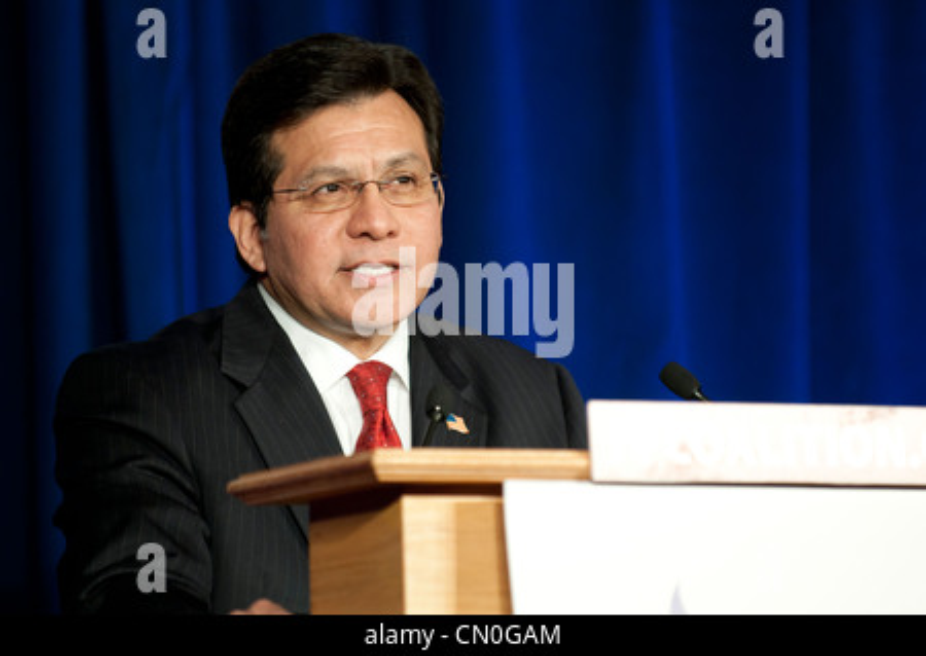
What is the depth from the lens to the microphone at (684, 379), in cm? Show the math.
Edge pixels: (665, 364), (708, 401)
Physical size across the view ≈ 3.9 cm
Size in pixels = √((708 − 665)² + (401 − 364)²) = 57 px
Focal length ≈ 4450 px
Distance from the camera = focal length × physical size ÷ size in pixels = 4450 × 3.9 ÷ 57 = 304.5 cm
